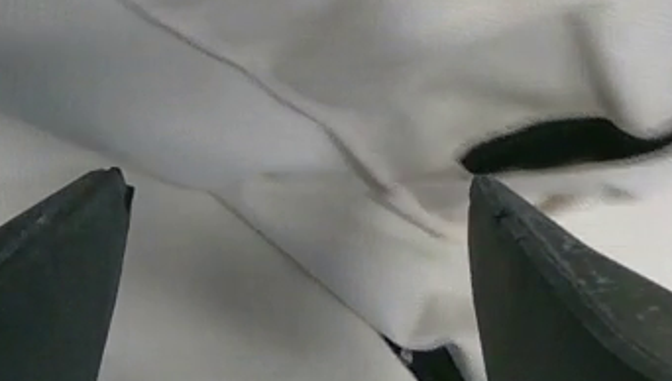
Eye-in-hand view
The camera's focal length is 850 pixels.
So how far away from us is the spot at [519, 201] in this picture? I need it in cm. Format: JSON
Answer: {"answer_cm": 12.7}
So how far away from us is the spot at [299, 132] in this picture? I need it in cm. Format: JSON
Answer: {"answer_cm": 17.8}
So how far away from us is the spot at [667, 36] in this picture? I need it in cm. Format: JSON
Answer: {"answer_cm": 15.9}
So how far away from us is the spot at [435, 293] in this picture? I need it in cm. Format: JSON
Answer: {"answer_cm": 20.5}
So how far away from us is the spot at [521, 126] in this picture? I need it in cm. Format: JSON
Answer: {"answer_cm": 18.3}
